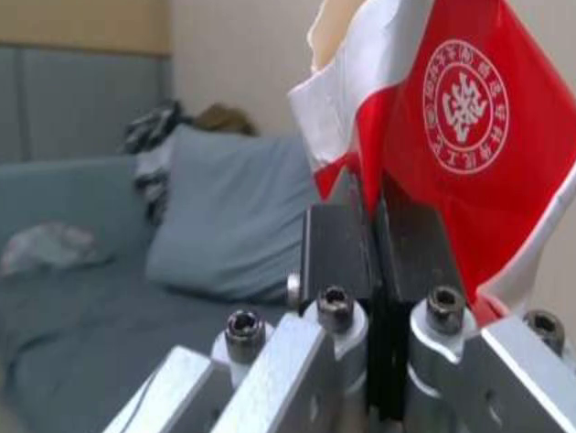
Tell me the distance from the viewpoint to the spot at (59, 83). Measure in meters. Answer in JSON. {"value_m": 1.776}
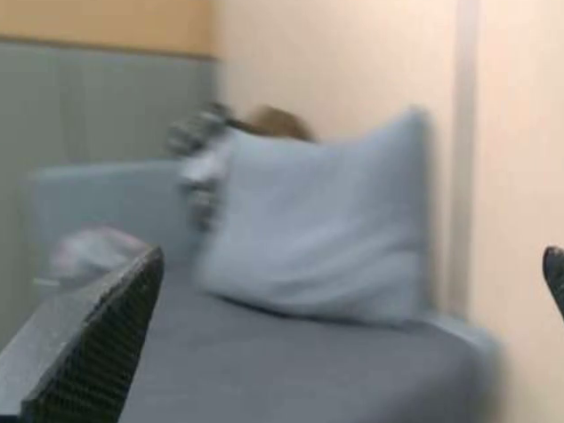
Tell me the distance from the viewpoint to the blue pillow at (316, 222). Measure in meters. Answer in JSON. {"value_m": 1.101}
